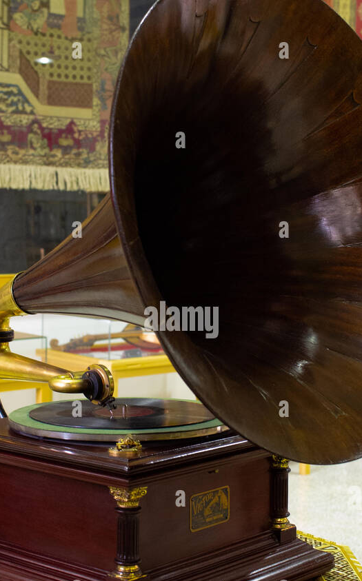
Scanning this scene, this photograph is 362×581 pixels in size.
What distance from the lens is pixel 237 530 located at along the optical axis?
1.28 metres

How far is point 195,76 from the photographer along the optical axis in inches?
47.3

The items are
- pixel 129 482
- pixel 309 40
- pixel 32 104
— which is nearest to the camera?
pixel 129 482

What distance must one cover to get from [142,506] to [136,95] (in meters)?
0.51

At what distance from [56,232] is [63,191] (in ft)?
0.66

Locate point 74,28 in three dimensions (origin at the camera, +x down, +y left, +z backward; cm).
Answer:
(-123, 50, -425)

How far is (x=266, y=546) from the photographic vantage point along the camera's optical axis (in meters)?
1.32

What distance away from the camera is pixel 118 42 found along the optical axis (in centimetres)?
443

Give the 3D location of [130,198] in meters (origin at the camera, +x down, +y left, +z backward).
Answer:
(-0.10, 0.06, -0.99)

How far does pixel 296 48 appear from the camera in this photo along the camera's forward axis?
1.26 metres

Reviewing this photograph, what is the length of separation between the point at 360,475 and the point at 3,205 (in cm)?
218

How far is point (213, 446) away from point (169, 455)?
93 millimetres

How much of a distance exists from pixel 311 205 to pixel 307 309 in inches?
6.1

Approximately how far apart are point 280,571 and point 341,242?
19.6 inches

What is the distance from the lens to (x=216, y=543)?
1.24 metres

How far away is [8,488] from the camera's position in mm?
1263

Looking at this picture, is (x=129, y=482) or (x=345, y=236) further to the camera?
(x=345, y=236)

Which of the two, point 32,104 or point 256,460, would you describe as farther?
point 32,104

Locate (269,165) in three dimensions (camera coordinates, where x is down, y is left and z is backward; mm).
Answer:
(-186, -133, -1332)

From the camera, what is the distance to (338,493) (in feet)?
13.2

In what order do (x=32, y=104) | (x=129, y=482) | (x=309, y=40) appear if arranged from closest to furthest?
(x=129, y=482) → (x=309, y=40) → (x=32, y=104)

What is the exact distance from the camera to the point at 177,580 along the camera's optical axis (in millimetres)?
1149
